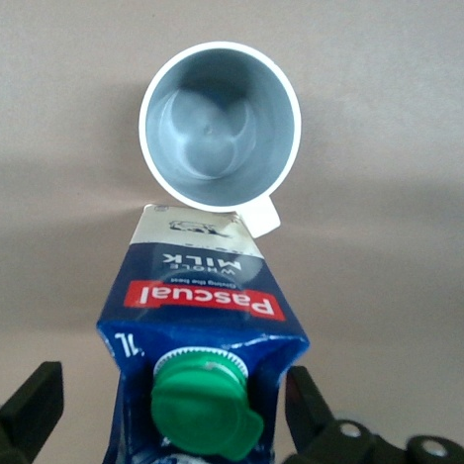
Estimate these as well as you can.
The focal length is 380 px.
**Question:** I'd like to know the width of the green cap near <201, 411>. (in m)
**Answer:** 0.031

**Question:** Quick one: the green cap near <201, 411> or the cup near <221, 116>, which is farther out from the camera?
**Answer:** cup

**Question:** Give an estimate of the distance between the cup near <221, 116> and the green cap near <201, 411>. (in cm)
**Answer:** 21.3

